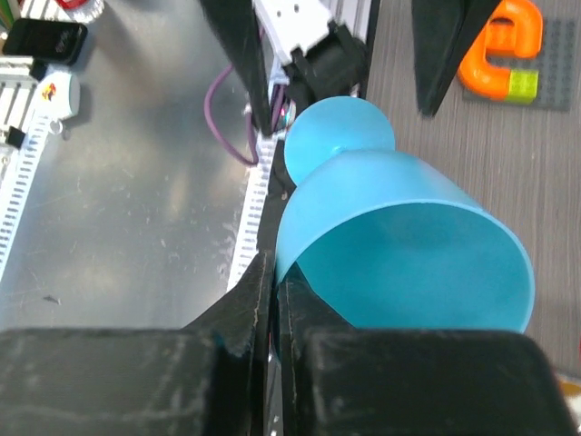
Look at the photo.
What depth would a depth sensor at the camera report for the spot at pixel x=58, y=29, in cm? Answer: ~62.7cm
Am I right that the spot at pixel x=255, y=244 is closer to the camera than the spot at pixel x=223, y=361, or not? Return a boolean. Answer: false
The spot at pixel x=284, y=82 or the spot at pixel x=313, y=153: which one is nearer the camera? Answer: the spot at pixel x=313, y=153
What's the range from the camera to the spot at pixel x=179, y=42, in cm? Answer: ~60.8cm
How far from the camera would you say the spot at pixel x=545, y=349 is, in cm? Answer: ~44.2cm
